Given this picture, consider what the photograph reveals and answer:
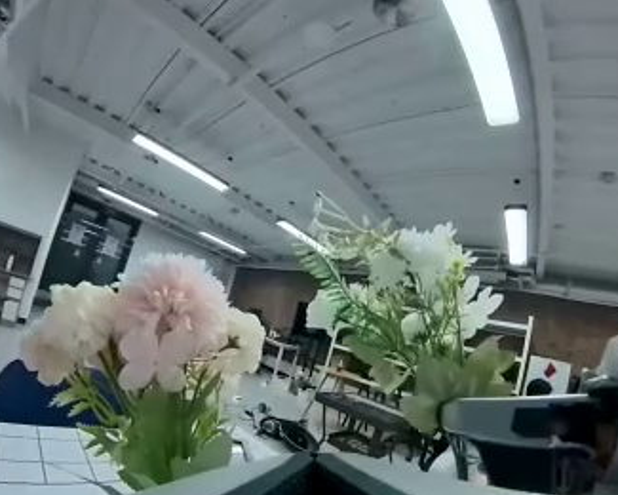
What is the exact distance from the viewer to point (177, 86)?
2.591 meters

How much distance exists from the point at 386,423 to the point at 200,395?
195.5 cm

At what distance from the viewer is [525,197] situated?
8.517 feet

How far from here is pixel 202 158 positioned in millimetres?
3808

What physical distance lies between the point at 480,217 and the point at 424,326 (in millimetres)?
3610

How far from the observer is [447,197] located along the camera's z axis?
3122mm

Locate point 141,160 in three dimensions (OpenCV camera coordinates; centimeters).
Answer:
(-241.5, -134.7, 393.7)

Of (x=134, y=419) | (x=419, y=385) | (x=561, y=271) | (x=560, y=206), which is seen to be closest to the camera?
(x=134, y=419)

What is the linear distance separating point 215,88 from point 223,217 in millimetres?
2993

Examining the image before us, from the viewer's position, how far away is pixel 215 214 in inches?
205.27

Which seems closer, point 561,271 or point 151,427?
point 151,427

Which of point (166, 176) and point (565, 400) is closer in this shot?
point (565, 400)

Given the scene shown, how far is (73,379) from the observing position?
0.121m

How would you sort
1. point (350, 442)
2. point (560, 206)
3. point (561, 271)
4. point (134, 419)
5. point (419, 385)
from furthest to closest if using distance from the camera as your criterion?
point (561, 271)
point (560, 206)
point (350, 442)
point (419, 385)
point (134, 419)

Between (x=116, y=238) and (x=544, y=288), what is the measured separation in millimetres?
6930

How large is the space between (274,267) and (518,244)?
3762 millimetres

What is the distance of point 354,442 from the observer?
1.854 m

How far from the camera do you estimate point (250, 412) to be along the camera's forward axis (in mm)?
2806

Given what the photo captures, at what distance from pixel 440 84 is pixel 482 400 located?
7.656 feet

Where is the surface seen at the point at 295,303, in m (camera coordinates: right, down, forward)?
(-0.216, 0.893, 4.536)

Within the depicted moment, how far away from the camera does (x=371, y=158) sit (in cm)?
298.6

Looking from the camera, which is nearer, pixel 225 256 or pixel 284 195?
pixel 284 195

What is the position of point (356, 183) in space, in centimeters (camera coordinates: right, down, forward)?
(54.6, -74.9, 337.3)
